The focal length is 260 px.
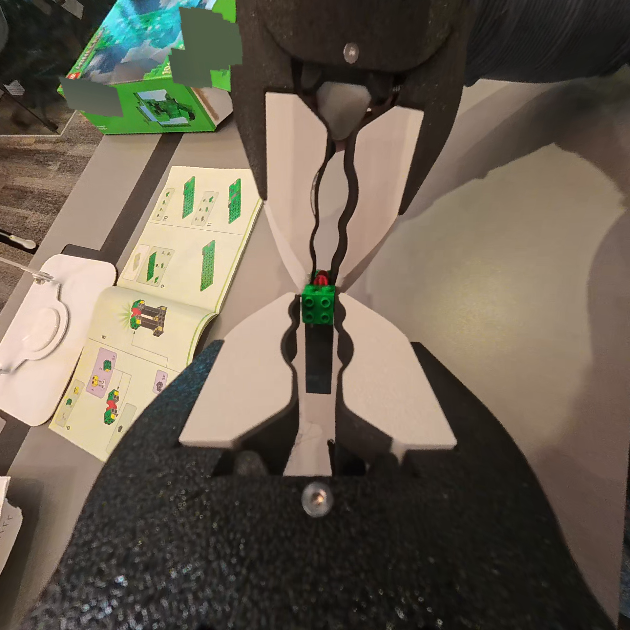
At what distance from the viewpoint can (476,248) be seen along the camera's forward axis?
9.82 inches

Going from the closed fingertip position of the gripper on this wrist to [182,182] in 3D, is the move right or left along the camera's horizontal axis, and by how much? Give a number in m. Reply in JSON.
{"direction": "left", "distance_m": 0.194}

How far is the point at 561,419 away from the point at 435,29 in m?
0.251

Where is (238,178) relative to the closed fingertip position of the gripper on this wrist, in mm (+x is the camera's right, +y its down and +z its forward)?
(-104, -176, 214)

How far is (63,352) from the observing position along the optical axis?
1.154 ft

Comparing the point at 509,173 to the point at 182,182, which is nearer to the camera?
the point at 509,173

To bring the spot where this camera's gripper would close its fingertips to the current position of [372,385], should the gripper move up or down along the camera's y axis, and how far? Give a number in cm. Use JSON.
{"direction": "down", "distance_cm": 3.0}

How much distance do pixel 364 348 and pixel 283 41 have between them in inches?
4.55

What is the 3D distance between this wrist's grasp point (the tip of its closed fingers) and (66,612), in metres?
0.123

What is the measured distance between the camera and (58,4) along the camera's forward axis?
2134mm

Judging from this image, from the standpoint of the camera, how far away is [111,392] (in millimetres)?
315

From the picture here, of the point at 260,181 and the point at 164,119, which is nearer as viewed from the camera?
the point at 260,181

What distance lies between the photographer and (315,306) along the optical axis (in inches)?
5.15

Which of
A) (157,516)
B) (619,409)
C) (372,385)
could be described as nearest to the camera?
(157,516)

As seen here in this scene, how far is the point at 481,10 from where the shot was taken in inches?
6.17

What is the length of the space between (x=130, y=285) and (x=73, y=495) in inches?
9.74

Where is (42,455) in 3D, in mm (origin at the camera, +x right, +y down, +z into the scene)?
(-327, 169, 316)

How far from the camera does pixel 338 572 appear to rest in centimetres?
4.1

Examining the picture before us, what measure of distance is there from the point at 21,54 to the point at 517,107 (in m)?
3.226

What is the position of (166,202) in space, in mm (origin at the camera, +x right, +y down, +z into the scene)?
(-217, -163, 385)

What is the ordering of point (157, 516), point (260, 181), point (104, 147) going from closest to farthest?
point (157, 516)
point (260, 181)
point (104, 147)

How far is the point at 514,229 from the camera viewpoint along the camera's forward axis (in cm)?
24.5

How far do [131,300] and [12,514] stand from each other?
0.250m

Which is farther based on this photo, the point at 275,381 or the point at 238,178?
the point at 238,178

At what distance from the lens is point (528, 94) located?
11.02 inches

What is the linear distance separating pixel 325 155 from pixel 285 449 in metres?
0.117

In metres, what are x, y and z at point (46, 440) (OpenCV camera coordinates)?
(-0.326, 0.153, 0.321)
